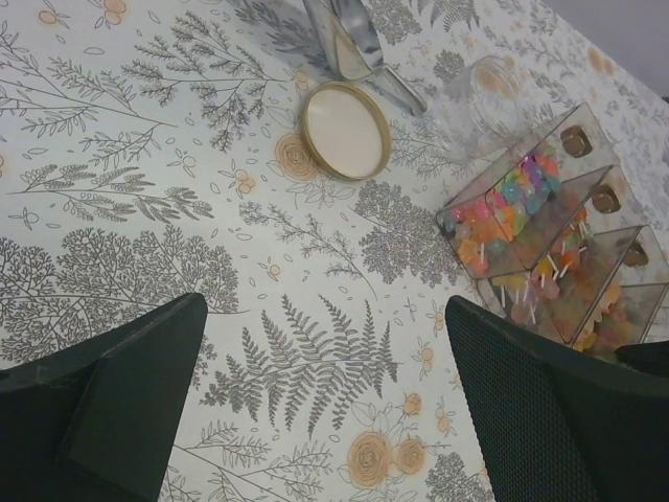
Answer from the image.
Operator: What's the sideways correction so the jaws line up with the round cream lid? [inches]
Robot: right by 0.6 inches
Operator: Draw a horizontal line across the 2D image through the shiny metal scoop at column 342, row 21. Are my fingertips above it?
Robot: no
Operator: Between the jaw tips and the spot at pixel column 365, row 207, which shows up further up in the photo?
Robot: the spot at pixel column 365, row 207
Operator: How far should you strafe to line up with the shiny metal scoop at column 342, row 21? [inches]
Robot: right by 0.5 inches
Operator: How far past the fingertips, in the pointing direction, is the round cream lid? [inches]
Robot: roughly 8.9 inches
